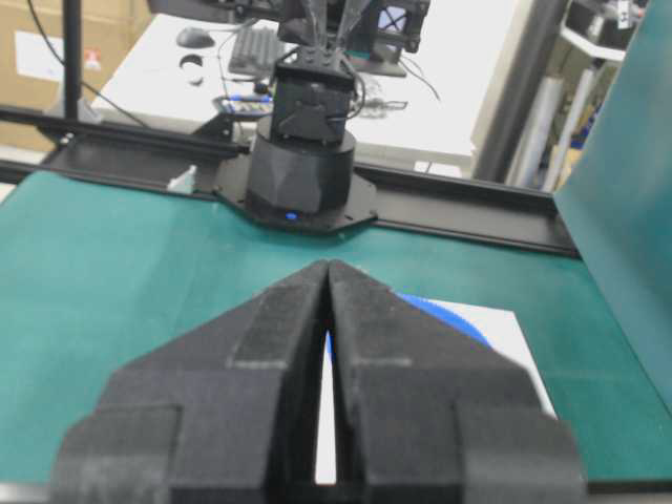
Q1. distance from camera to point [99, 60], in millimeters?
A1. ~1595 millimeters

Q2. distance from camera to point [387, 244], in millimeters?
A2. ~730 millimeters

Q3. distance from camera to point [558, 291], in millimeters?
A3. ~670 millimeters

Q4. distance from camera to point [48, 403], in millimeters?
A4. ~437 millimeters

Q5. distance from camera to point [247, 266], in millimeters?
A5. ~593 millimeters

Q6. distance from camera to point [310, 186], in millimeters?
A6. ~661 millimeters

